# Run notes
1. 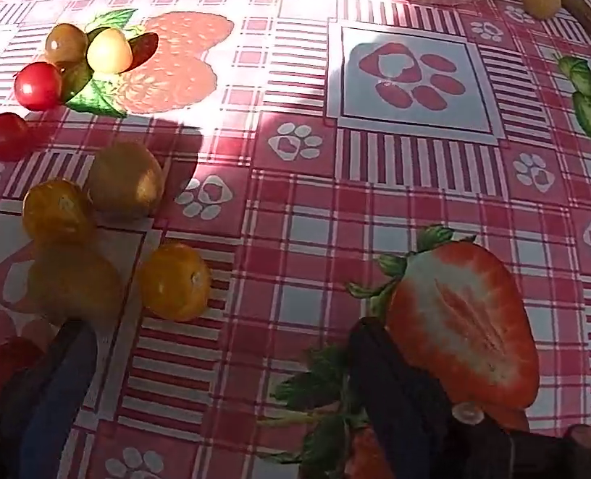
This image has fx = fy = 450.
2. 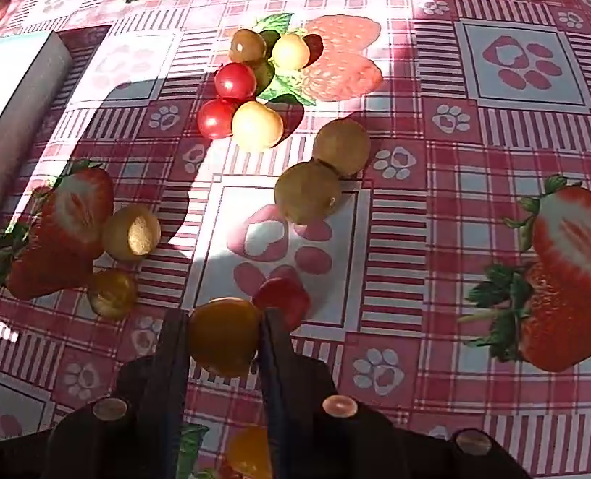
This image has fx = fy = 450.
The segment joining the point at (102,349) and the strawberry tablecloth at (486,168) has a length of 19.3 cm.
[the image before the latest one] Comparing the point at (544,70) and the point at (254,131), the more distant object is the point at (544,70).
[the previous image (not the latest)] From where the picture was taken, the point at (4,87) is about 17.5 cm away.
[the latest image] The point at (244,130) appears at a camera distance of 20.1 cm.
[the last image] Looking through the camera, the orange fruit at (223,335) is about 11.3 cm away.
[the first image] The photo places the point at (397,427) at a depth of 8.4 cm.
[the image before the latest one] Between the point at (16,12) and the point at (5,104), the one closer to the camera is the point at (5,104).
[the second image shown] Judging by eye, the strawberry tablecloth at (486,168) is 19.2 cm from the camera.
